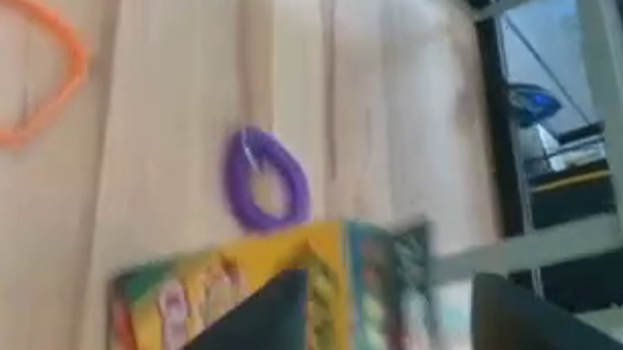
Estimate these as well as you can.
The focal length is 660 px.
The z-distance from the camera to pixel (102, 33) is 26 cm.
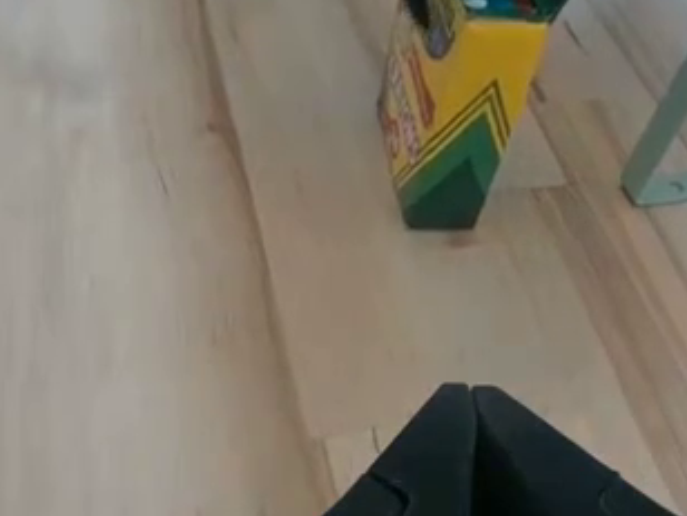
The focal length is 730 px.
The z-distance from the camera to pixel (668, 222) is 30 cm.
